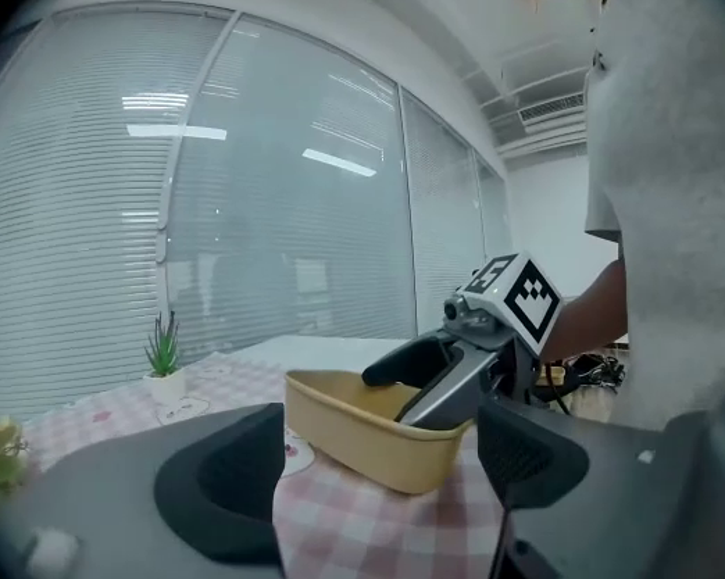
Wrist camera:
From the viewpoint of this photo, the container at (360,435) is 12 centimetres away.
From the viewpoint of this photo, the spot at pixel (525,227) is 225 centimetres away.
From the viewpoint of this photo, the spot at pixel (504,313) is 13 centimetres away.
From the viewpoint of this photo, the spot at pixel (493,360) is 13 centimetres away.
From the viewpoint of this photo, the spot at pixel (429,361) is 22 centimetres away.
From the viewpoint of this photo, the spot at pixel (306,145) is 79 centimetres away.
